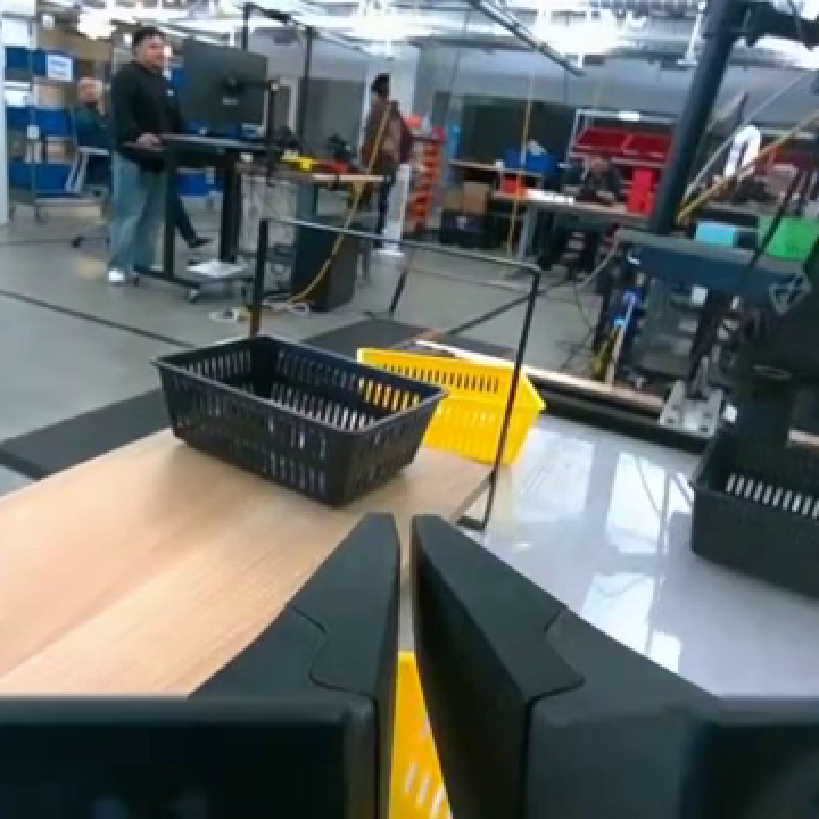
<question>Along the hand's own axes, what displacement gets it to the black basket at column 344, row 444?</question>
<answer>0.8 centimeters to the left, 11.4 centimeters down, 32.1 centimeters forward</answer>
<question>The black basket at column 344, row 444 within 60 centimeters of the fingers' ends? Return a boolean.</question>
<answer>True</answer>
